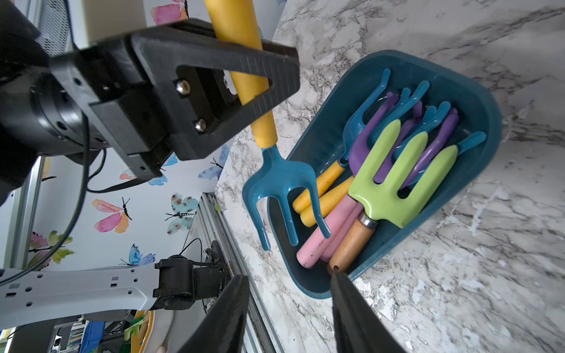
After a 5.1 cm push forward along its pointing axis, is the end effector still shy of the yellow-handled blue rake seen at column 280, row 180? (Y/N)
=> Y
Say the move that gets the fingers lined up with the yellow-handled blue rake seen at column 280, row 180. In centimetres, please.
=> 0.4 cm to the left, 1.6 cm up
